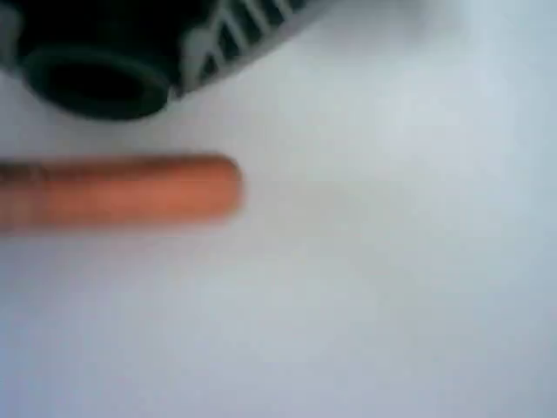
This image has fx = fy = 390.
How far away from the viewer does the spot at pixel (552, 122) sit? -> 12.4cm
Distance from the spot at pixel (499, 169) to the spot at pixel (474, 87)? -> 2.8cm
Tell me how far it is between the spot at pixel (473, 137) and the spot at pixel (552, 122). -> 2.3cm
